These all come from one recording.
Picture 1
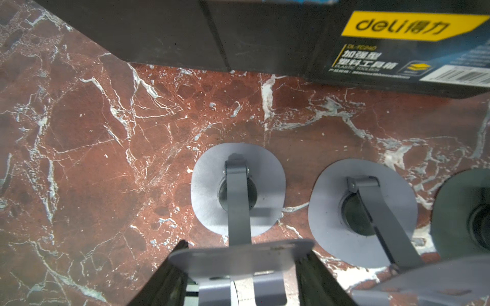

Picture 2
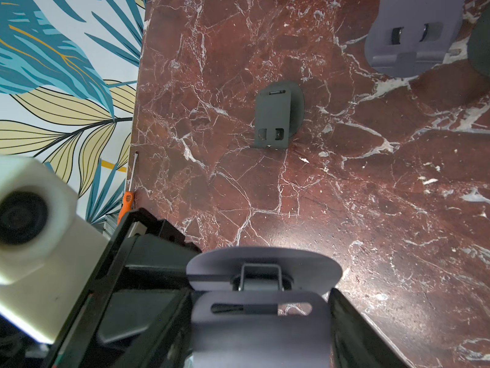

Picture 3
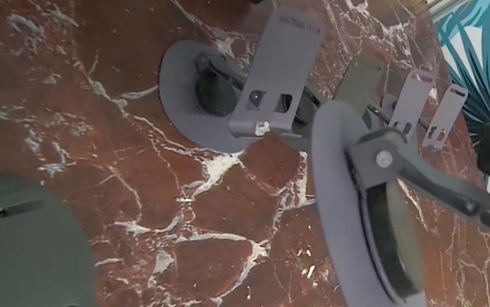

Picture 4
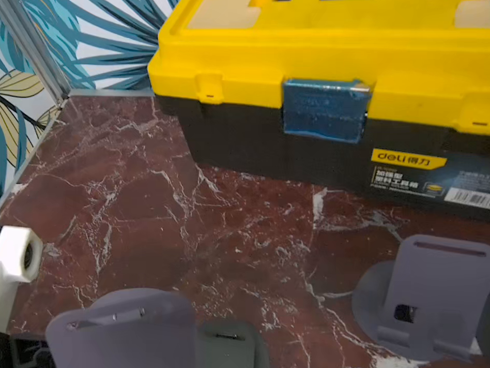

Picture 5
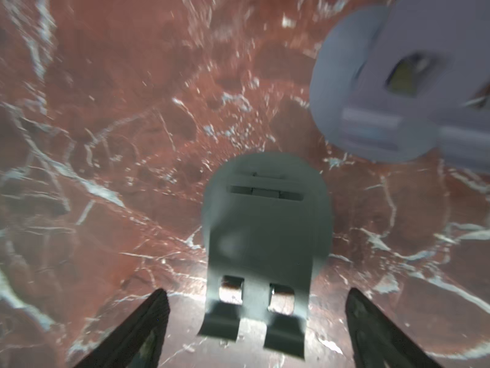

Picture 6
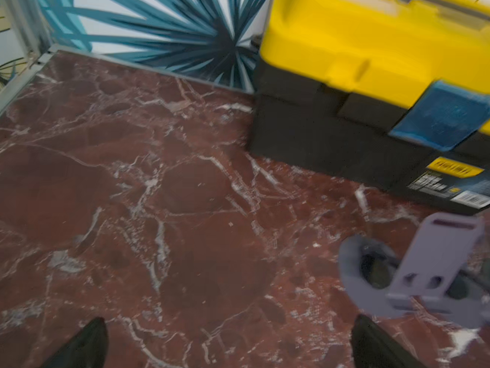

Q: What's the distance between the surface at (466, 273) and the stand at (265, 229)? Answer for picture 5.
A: ~4.7 inches
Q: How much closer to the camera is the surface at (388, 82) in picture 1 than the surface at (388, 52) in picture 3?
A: 17.8 inches
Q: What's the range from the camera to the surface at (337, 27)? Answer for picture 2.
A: ~10.2 inches
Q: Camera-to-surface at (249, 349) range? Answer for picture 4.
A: ~12.9 inches
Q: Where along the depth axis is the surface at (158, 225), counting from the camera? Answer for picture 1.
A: ~7.0 inches
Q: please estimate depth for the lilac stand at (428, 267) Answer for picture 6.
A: ~9.0 inches
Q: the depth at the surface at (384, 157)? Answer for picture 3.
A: ~4.1 inches
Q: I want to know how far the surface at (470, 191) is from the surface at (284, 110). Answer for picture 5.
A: ~4.5 inches
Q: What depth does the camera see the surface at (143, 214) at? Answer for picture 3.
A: ~11.3 inches
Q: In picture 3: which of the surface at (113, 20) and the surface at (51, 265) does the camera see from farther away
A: the surface at (113, 20)
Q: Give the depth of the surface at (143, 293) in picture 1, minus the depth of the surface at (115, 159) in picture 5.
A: -3.4 inches
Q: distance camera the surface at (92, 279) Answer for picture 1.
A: ~7.2 inches
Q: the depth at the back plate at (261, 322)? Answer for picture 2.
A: ~3.3 inches
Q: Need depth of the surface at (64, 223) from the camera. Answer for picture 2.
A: ~3.5 inches
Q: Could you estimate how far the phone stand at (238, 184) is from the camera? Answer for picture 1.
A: ~4.7 inches
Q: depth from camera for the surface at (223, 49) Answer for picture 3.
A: ~14.8 inches
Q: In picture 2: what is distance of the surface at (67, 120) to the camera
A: ~20.3 inches
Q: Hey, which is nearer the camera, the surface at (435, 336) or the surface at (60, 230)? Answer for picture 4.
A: the surface at (435, 336)
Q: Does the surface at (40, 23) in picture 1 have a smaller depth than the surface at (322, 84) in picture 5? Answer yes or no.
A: no
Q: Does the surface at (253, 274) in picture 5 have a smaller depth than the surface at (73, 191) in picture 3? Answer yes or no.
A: yes
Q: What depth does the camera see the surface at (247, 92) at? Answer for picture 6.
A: ~17.5 inches
